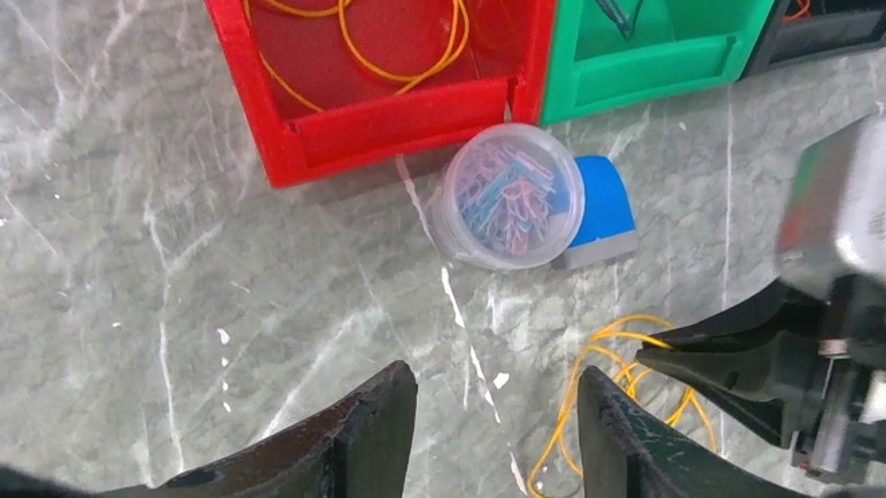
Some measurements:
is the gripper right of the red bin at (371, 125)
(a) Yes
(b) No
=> a
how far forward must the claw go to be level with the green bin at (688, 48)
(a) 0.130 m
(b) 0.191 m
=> b
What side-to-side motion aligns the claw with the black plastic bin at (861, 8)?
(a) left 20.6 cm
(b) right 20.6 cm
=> b
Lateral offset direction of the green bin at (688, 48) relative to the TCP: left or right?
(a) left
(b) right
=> b
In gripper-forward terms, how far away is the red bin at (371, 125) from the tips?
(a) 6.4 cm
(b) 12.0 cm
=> b
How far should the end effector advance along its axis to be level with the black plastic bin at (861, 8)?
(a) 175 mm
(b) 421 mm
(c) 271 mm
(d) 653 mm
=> c
